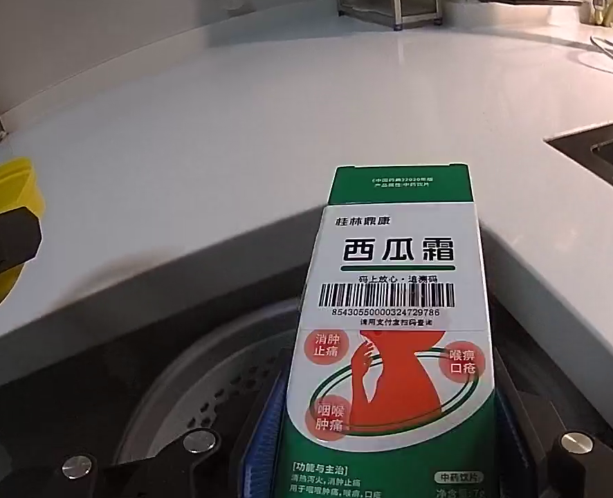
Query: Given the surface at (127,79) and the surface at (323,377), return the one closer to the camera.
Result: The nearer one is the surface at (323,377).
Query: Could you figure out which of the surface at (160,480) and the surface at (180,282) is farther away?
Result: My answer is the surface at (180,282).
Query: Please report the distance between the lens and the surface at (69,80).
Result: It's roughly 62.6 cm from the lens.
